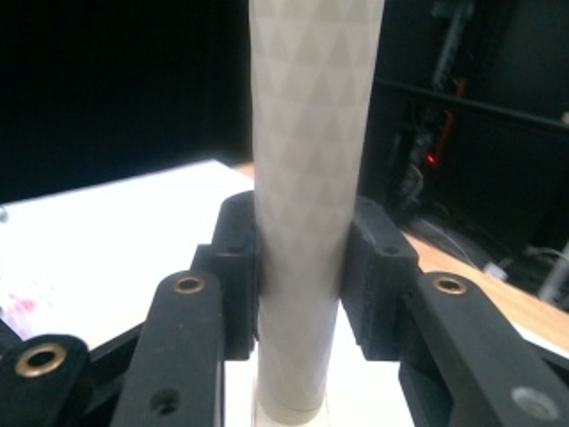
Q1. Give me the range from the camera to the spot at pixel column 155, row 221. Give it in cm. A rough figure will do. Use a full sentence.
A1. The camera sees the spot at pixel column 155, row 221 at a depth of 44 cm.

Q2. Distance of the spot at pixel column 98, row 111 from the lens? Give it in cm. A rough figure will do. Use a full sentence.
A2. From the lens, the spot at pixel column 98, row 111 is about 92 cm away.

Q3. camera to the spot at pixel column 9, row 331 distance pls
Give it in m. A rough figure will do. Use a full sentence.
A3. In camera coordinates, the spot at pixel column 9, row 331 has a depth of 0.23 m.

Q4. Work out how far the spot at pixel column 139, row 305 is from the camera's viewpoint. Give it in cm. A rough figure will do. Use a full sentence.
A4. Relative to the camera, the spot at pixel column 139, row 305 sits at a depth of 32 cm.

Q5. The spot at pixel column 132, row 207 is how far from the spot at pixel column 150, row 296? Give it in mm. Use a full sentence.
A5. The straight-line distance between the spot at pixel column 150, row 296 and the spot at pixel column 132, row 207 is 168 mm.

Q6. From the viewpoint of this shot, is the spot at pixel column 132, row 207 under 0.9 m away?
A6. Yes.

